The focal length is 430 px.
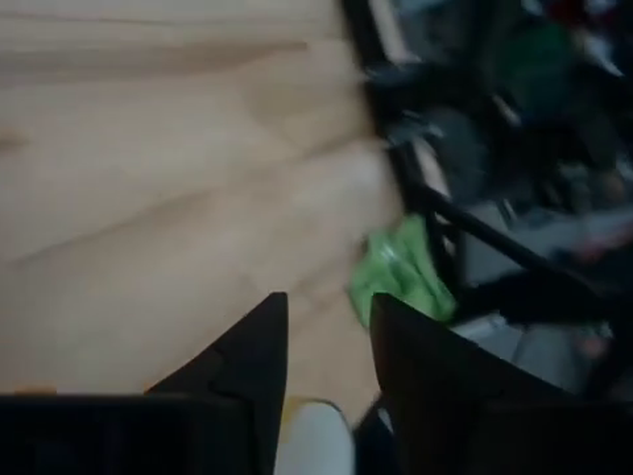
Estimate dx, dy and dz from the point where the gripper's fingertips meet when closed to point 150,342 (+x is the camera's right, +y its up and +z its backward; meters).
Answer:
(-0.141, -0.067, -0.236)

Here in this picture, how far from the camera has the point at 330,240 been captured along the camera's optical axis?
561mm

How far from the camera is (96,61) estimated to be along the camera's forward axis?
0.340 m

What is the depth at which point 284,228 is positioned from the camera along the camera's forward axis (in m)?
0.494

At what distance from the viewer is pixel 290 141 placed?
52.4cm

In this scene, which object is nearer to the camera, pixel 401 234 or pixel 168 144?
pixel 168 144

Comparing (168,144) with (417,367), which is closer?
(417,367)

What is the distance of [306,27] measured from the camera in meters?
0.583

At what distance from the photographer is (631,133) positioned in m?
0.504

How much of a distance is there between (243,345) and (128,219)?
30.9 cm

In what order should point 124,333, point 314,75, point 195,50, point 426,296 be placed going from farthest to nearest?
point 426,296 → point 314,75 → point 195,50 → point 124,333

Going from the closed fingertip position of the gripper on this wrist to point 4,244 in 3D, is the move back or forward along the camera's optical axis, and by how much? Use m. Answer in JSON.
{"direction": "forward", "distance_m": 0.162}

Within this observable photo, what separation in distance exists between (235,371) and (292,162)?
1.543 ft

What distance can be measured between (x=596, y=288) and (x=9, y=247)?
2.295 feet

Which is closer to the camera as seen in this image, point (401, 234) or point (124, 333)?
point (124, 333)

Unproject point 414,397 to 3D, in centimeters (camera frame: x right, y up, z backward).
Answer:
(1.8, -2.9, -7.9)

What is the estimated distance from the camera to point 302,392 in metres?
0.483

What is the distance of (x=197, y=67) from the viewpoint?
422 mm

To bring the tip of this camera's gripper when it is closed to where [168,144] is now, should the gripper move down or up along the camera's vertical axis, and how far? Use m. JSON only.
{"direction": "up", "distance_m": 0.105}

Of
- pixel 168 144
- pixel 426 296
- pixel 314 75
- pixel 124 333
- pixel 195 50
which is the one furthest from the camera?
pixel 426 296

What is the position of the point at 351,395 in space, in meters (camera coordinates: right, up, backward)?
(0.045, -0.205, -0.554)

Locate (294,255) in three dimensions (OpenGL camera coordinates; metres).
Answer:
(-0.026, -0.021, -0.500)

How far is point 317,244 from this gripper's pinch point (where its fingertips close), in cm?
42.7

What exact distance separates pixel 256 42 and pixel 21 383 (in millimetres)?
417

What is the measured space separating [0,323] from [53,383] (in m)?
0.055

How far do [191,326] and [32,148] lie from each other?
191mm

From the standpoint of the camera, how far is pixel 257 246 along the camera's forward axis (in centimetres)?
45.6
